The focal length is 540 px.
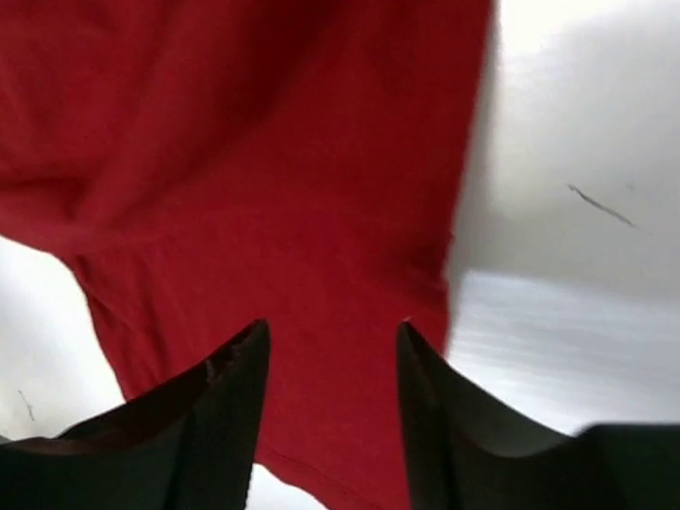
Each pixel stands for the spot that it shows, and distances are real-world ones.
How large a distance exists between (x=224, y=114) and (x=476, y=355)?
11.2cm

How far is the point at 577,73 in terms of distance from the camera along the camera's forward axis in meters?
0.12

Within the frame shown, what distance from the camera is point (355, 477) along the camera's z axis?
24.0 centimetres

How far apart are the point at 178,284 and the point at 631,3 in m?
0.20

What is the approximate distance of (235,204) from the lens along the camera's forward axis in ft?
0.62

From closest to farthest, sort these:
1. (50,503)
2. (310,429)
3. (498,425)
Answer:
(50,503)
(498,425)
(310,429)

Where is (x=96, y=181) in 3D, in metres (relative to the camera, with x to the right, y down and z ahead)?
(-0.097, -0.029, 0.216)

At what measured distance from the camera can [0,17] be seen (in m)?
0.21

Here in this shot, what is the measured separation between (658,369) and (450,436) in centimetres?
9.9

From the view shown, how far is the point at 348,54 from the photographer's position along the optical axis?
0.14m

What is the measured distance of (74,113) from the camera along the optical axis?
212 millimetres

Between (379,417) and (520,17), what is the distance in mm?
151

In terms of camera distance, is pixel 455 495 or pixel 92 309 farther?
pixel 92 309

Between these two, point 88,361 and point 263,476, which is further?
point 88,361

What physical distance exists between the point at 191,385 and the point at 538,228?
3.78 inches

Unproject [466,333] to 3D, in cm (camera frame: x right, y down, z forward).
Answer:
(4.1, 2.5, 17.2)

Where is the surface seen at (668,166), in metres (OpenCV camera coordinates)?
(0.074, -0.020, 0.118)

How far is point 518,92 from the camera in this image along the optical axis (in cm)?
12.8

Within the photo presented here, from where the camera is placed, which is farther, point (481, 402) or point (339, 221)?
point (339, 221)

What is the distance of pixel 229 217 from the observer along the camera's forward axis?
0.648 feet

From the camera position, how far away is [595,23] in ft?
0.37

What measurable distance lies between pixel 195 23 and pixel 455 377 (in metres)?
0.12

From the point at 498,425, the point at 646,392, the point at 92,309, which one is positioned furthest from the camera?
the point at 92,309
